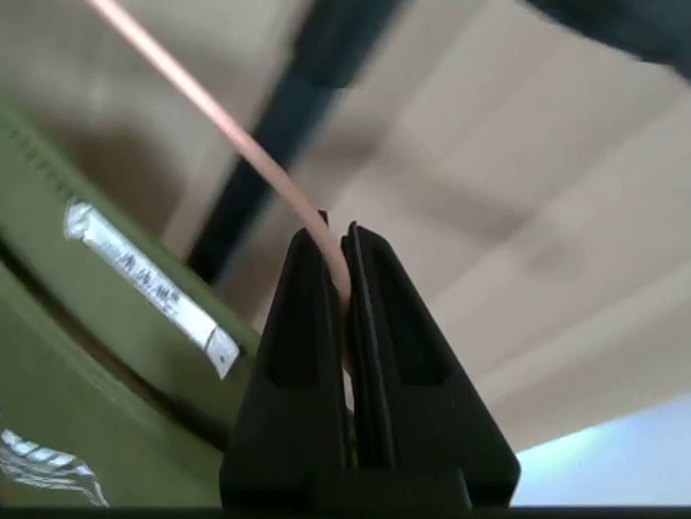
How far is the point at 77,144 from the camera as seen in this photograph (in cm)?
47.1

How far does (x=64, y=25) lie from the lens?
0.369m

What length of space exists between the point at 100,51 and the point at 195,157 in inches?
5.28

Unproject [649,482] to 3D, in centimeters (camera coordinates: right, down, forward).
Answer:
(44.7, 32.8, 72.2)

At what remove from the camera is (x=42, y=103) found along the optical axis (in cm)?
42.7

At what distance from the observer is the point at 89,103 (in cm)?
43.0

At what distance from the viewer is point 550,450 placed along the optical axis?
80.9 centimetres

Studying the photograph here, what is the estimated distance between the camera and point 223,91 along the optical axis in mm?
430

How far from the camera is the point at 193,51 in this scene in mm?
395

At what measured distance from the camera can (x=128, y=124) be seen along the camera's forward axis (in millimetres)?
452

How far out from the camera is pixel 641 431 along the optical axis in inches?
29.03

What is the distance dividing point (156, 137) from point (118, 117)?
40mm

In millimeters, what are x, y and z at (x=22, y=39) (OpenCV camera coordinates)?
(-280, -191, 376)

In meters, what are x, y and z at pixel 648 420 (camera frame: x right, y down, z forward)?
(0.449, 0.239, 0.730)
